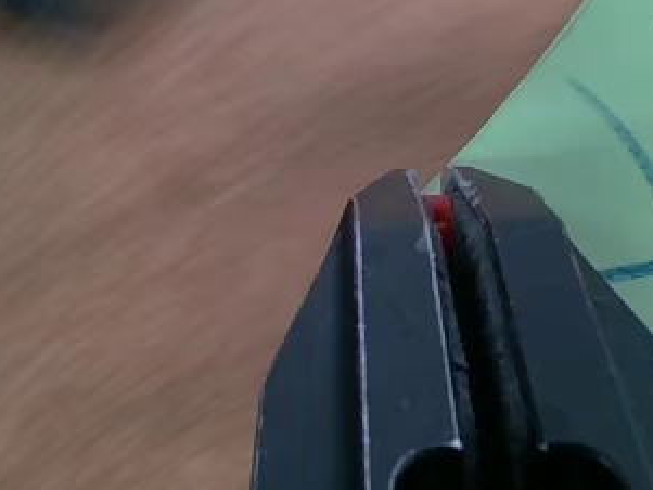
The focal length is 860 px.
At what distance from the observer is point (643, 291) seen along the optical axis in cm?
10.8

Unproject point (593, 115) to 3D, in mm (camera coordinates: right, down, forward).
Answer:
(36, -17, 114)

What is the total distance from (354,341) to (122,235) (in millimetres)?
117

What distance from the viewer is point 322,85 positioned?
0.640 ft

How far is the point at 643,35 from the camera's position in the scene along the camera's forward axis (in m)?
0.12

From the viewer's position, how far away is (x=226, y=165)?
18.5 centimetres

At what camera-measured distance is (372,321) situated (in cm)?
7.0

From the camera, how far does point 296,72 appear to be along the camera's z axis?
19.7 cm

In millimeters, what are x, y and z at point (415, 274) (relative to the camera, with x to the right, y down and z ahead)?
(8, 2, 74)

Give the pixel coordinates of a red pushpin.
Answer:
(439, 215)

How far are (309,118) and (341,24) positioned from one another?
0.096ft

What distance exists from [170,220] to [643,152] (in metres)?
0.10

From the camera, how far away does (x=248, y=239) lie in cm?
17.7

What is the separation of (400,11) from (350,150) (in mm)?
43

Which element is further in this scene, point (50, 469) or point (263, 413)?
point (50, 469)

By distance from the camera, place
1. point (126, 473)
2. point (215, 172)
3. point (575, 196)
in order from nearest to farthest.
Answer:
point (575, 196) → point (126, 473) → point (215, 172)

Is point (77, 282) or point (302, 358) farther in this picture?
point (77, 282)

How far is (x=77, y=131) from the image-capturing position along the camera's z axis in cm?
18.8
